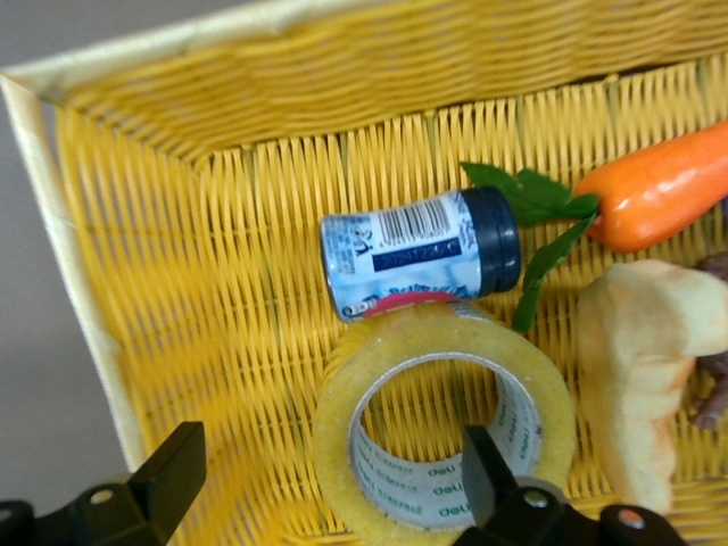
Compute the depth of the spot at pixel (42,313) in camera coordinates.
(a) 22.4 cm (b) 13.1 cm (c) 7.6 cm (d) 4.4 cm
a
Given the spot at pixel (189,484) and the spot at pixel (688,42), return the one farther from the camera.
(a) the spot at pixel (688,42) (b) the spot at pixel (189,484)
a
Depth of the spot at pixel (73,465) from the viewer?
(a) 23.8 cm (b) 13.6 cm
a
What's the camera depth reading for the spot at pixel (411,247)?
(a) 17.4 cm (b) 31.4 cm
a
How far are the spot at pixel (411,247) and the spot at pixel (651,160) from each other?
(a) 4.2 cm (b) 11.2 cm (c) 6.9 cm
b
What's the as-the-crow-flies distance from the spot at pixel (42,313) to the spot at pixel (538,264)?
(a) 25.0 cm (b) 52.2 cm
a
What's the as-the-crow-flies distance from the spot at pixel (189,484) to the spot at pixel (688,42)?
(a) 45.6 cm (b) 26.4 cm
b
